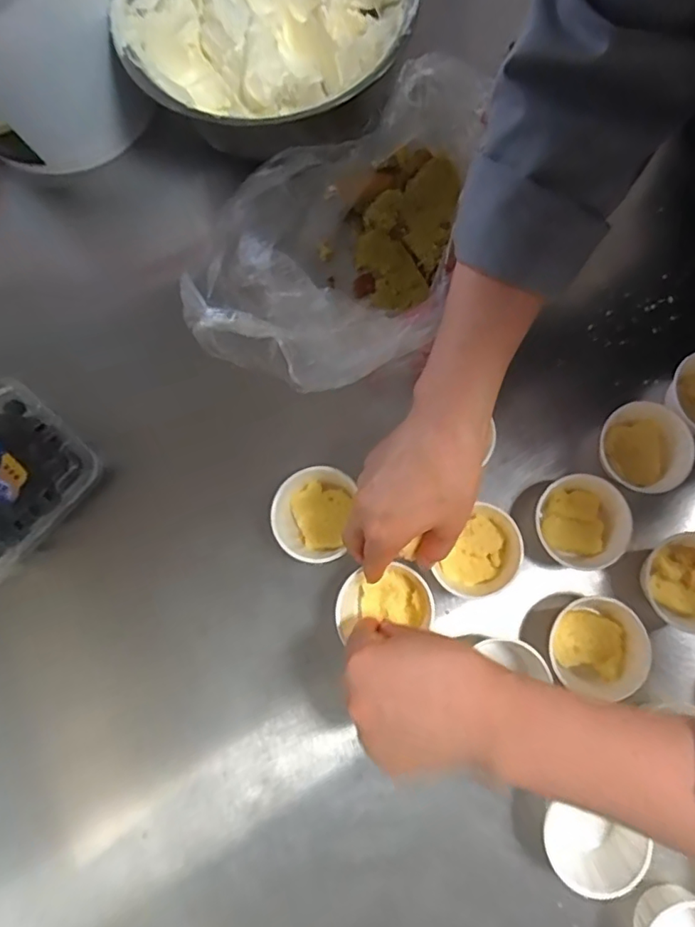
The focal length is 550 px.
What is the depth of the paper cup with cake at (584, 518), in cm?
40.8
